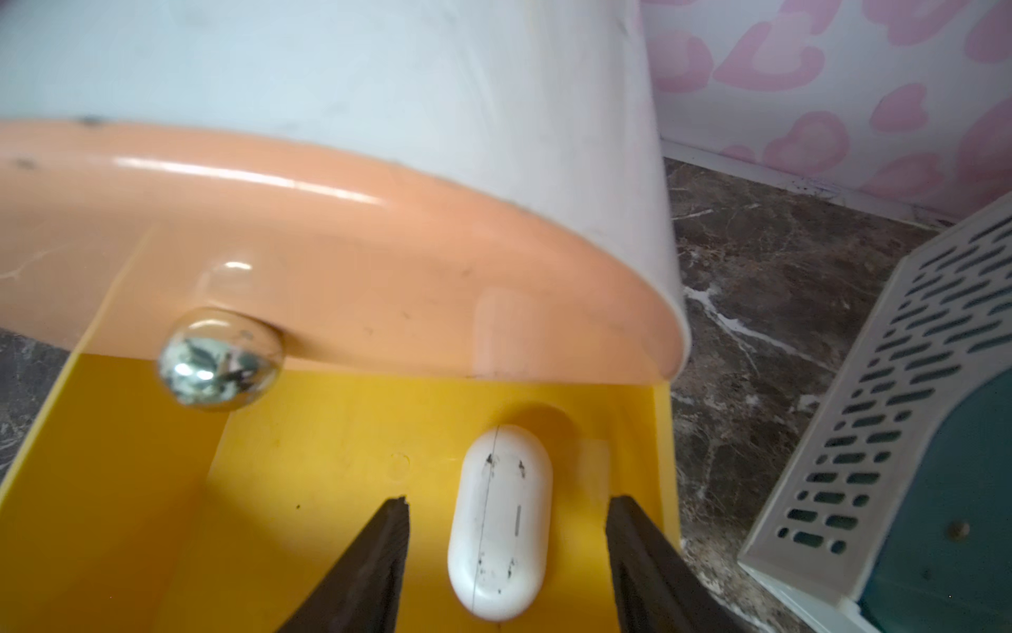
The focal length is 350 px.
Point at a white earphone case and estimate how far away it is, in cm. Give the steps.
Pixel: (499, 520)
Endpoints: (453, 519), (549, 527)
Span in pixels = √((549 − 453)² + (527 − 519)²) = 96 px
Real span ≈ 3.9 cm
Depth = focal length × real span / span in pixels = 350 × 3.9 / 96 = 14.2 cm
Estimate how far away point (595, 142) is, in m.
0.07
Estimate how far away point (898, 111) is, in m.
0.27
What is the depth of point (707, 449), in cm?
25.1
